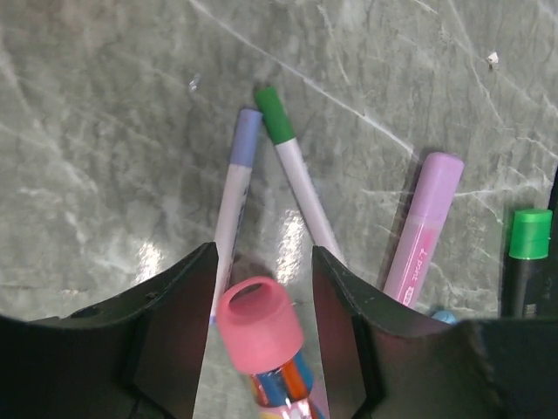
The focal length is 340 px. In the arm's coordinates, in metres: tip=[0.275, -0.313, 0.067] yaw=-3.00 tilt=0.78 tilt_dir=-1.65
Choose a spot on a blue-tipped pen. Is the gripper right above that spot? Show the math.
Blue-tipped pen: pixel (237, 196)
Spot straight below the gripper: (249, 230)
Offset right in the picture ≈ -0.007 m
Offset up in the picture ≈ 0.020 m
Picture right, in the arm's axes = (cos(yaw), sin(yaw)) = (cos(-3.00), sin(-3.00)) = (-0.990, -0.141)
Picture up, in the arm's axes = (-sin(yaw), cos(yaw)) = (0.141, -0.990)
Move = offset right * picture right + offset up * picture up = -0.007 * (-0.990, -0.141) + 0.020 * (0.141, -0.990) = (0.010, -0.019) m
Goal = tip + move = (0.275, -0.313) + (0.010, -0.019) = (0.285, -0.332) m
Length of the move = sqrt(0.010^2 + (-0.019)^2) = 0.021 m
Lined up (within 0.02 m)? 0.021 >= 0.02, so no
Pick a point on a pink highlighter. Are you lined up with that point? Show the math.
Pink highlighter: pixel (425, 227)
Spot straight below the gripper: (249, 230)
Offset right in the picture ≈ 0.107 m
Offset up in the picture ≈ 0.001 m
Picture right, in the arm's axes = (cos(yaw), sin(yaw)) = (cos(-3.00), sin(-3.00)) = (-0.990, -0.141)
Picture up, in the arm's axes = (-sin(yaw), cos(yaw)) = (0.141, -0.990)
Move = offset right * picture right + offset up * picture up = 0.107 * (-0.990, -0.141) + 0.001 * (0.141, -0.990) = (-0.106, -0.016) m
Goal = tip + move = (0.275, -0.313) + (-0.106, -0.016) = (0.169, -0.329) m
Length of the move = sqrt((-0.106)^2 + (-0.016)^2) = 0.107 m
Lined up (within 0.02 m)? 0.107 >= 0.02, so no
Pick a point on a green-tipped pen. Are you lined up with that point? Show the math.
Green-tipped pen: pixel (295, 180)
Spot straight below the gripper: (249, 230)
Offset right in the picture ≈ 0.026 m
Offset up in the picture ≈ 0.030 m
Picture right, in the arm's axes = (cos(yaw), sin(yaw)) = (cos(-3.00), sin(-3.00)) = (-0.990, -0.141)
Picture up, in the arm's axes = (-sin(yaw), cos(yaw)) = (0.141, -0.990)
Move = offset right * picture right + offset up * picture up = 0.026 * (-0.990, -0.141) + 0.030 * (0.141, -0.990) = (-0.022, -0.033) m
Goal = tip + move = (0.275, -0.313) + (-0.022, -0.033) = (0.253, -0.346) m
Length of the move = sqrt((-0.022)^2 + (-0.033)^2) = 0.040 m
Lined up (within 0.02 m)? 0.040 >= 0.02, so no
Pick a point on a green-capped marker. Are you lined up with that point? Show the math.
Green-capped marker: pixel (529, 250)
Spot straight below the gripper: (249, 230)
Offset right in the picture ≈ 0.190 m
Offset up in the picture ≈ -0.017 m
Picture right, in the arm's axes = (cos(yaw), sin(yaw)) = (cos(-3.00), sin(-3.00)) = (-0.990, -0.141)
Picture up, in the arm's axes = (-sin(yaw), cos(yaw)) = (0.141, -0.990)
Move = offset right * picture right + offset up * picture up = 0.190 * (-0.990, -0.141) + (-0.017) * (0.141, -0.990) = (-0.190, -0.010) m
Goal = tip + move = (0.275, -0.313) + (-0.190, -0.010) = (0.085, -0.323) m
Length of the move = sqrt((-0.190)^2 + (-0.010)^2) = 0.190 m
Lined up (within 0.02 m)? 0.190 >= 0.02, so no
